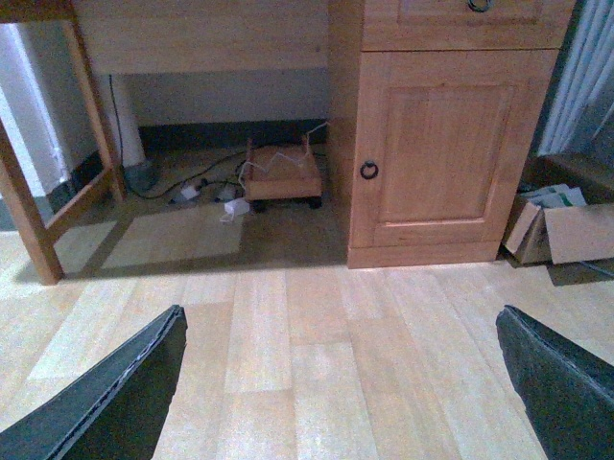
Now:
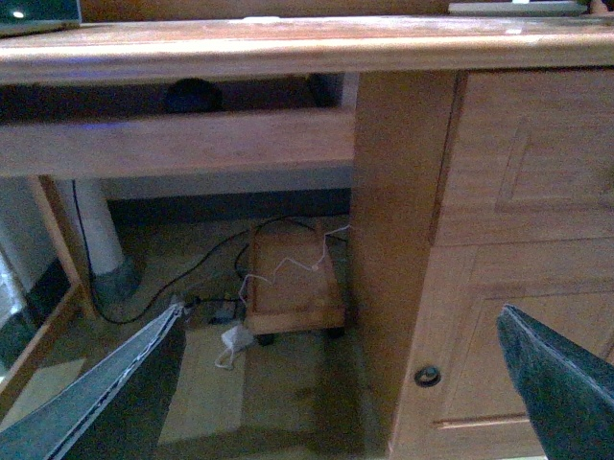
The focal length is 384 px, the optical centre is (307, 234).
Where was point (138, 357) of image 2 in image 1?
on the gripper
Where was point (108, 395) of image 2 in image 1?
on the gripper
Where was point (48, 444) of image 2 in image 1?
on the gripper
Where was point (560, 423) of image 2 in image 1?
on the gripper
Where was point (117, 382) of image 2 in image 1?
on the gripper
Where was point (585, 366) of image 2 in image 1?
on the gripper
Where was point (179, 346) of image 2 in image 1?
on the gripper
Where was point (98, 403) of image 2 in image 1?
on the gripper
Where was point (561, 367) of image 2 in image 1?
on the gripper
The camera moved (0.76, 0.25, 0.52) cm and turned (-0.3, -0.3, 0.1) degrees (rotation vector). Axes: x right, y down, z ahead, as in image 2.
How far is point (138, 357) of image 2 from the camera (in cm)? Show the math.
Match in image 1: it moves with the camera, so can't triangulate
Depth by eye: about 7.8 cm
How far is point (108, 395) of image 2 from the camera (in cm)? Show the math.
Match in image 1: it moves with the camera, so can't triangulate
Depth by eye: about 6.8 cm
